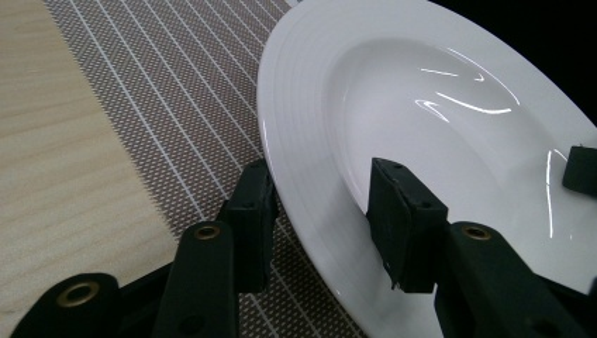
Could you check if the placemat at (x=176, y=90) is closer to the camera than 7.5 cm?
Nope
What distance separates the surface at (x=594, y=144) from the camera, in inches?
7.1
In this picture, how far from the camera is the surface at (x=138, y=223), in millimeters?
119
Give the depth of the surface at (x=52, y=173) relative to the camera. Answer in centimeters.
11.9
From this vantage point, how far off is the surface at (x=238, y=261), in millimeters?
77
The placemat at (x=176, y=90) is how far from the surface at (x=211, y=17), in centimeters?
7.4
